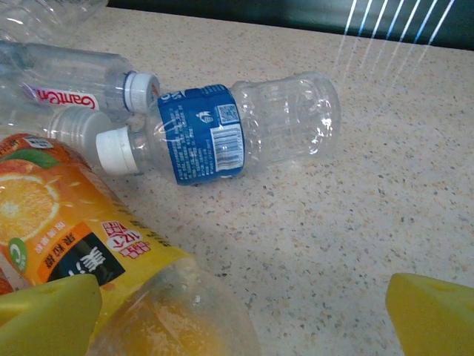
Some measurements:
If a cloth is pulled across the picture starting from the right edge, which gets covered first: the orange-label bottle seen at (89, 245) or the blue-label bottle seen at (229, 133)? the blue-label bottle
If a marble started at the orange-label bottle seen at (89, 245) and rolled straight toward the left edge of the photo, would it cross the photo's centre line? no
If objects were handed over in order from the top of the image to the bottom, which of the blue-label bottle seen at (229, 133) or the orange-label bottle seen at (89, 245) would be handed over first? the blue-label bottle
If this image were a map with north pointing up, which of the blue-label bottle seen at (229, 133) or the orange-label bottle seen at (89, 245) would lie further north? the blue-label bottle
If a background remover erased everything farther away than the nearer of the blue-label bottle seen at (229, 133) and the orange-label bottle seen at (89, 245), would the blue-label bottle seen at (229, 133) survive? no
